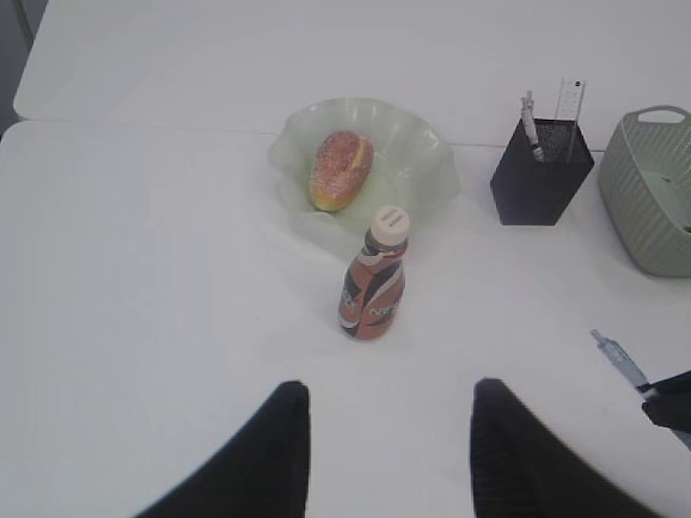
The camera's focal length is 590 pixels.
Input: How broad is the black pen holder (centimeters)?
Output: 9.5
Input: Which is further off, the black pen holder or the green basket?
Output: green basket
